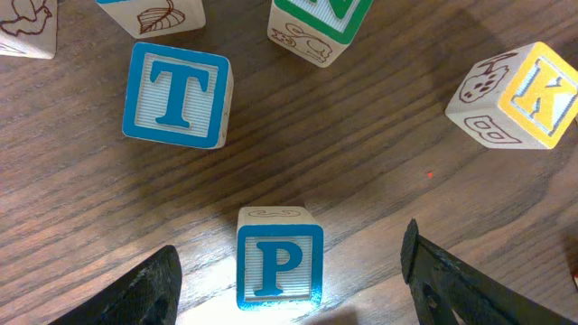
Q: Panning which way, left or right, would carry the yellow-sided cube at [512, 106] out of view before it ever reaches the centre?
A: left
Q: Which way, left or right, should the robot turn its wrist to bring the yellow-sided cube at [512, 106] to the middle of the picture?
A: right
